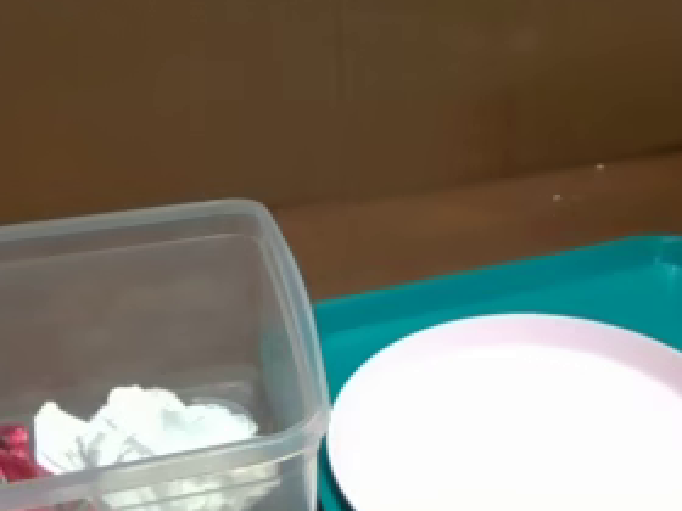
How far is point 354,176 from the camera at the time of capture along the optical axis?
630 mm

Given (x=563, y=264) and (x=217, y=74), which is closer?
(x=563, y=264)

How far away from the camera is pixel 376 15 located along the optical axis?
1.908 feet

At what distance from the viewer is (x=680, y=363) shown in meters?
0.376

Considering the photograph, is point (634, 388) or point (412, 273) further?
point (412, 273)

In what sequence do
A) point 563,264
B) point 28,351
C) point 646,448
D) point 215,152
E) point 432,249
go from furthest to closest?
1. point 215,152
2. point 432,249
3. point 563,264
4. point 28,351
5. point 646,448

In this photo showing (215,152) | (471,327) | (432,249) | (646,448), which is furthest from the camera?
(215,152)

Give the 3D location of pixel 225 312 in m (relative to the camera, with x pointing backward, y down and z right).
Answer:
(-0.384, 0.028, -0.056)

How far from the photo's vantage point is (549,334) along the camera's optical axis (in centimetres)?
41.2

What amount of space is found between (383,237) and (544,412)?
0.226 meters

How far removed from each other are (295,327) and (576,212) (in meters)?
0.382

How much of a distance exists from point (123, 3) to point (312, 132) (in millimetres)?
159

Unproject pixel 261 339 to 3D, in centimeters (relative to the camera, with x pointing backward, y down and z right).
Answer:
(-37.8, 4.1, -3.8)

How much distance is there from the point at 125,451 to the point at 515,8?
447 millimetres

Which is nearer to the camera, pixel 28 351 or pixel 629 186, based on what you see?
pixel 28 351

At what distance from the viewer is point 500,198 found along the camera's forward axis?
624 millimetres

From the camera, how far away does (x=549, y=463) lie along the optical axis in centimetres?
34.3

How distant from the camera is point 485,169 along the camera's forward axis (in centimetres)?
65.6

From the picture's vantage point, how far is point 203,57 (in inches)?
22.29

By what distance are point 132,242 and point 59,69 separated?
0.244 meters

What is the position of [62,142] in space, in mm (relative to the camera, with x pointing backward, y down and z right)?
(-569, -79, -196)

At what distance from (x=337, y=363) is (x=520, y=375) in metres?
0.098

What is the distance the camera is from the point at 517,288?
48.2 centimetres
